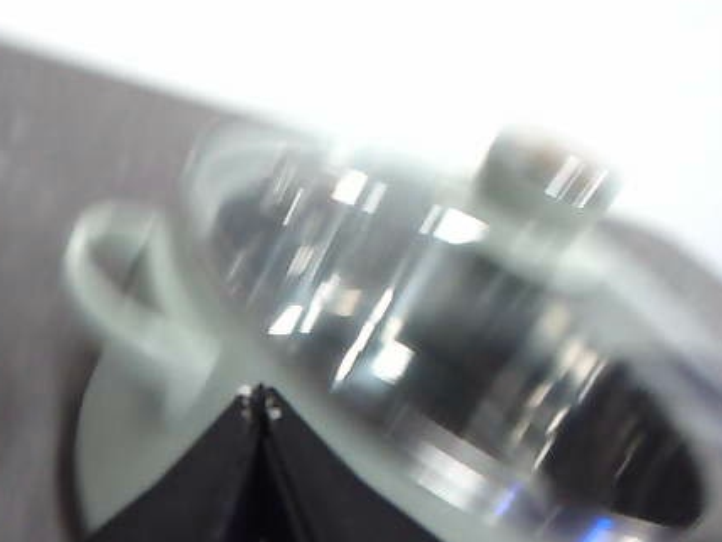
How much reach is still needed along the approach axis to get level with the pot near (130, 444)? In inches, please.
The pot near (130, 444): 4.0 inches.

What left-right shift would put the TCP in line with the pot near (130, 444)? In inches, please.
1.7 inches to the left, more or less.

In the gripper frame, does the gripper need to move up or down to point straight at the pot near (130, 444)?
Move down.

